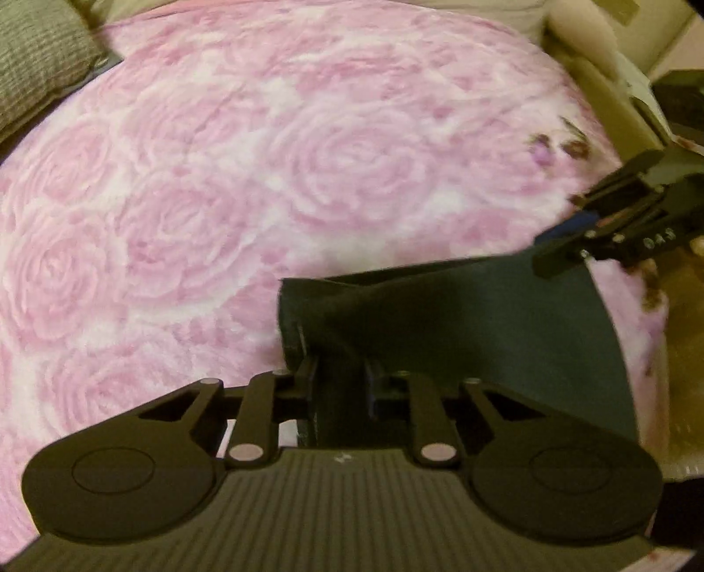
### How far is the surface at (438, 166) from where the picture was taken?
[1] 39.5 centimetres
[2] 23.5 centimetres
[2] 23.5 centimetres

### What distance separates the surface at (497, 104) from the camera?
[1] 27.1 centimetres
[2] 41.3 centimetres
[1] 27.1 centimetres

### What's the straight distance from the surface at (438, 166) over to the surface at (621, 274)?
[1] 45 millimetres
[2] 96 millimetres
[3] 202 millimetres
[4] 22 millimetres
[3] 202 millimetres

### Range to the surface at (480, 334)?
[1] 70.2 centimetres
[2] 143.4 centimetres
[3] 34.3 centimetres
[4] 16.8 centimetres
[4] 16.8 centimetres

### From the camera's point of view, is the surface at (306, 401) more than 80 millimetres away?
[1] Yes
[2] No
[1] Yes

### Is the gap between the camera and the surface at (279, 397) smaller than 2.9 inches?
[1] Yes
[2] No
[2] No

